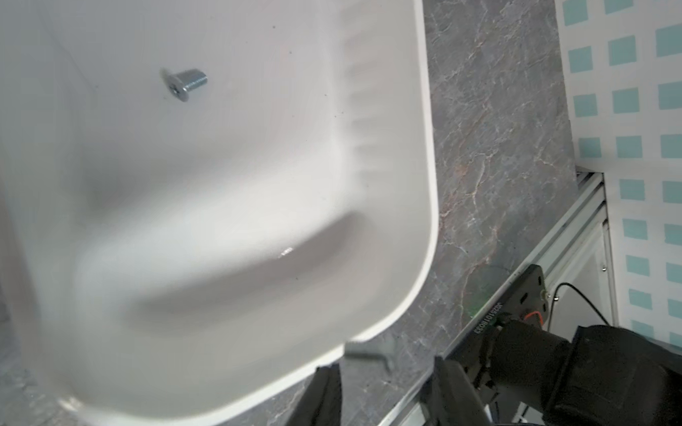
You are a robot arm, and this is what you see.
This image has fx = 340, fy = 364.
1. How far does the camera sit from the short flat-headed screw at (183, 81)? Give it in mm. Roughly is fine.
166
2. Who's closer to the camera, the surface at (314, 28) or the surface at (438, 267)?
surface at (314, 28)
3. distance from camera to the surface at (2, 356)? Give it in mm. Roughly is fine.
151
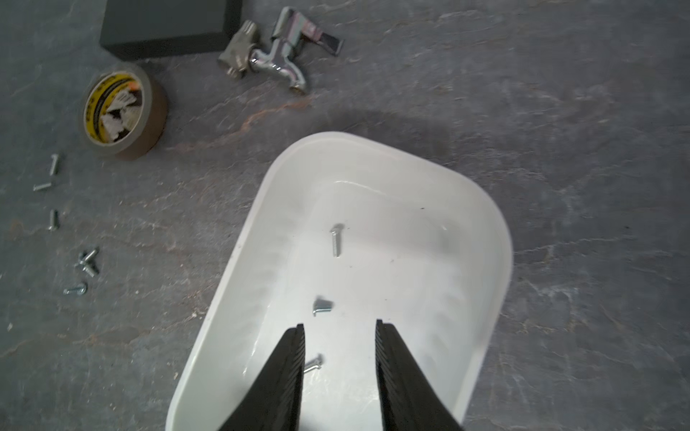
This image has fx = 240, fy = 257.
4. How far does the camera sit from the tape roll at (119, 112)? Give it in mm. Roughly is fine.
278
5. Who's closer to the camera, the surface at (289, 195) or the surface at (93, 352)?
surface at (289, 195)
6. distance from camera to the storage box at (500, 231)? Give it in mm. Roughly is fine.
139
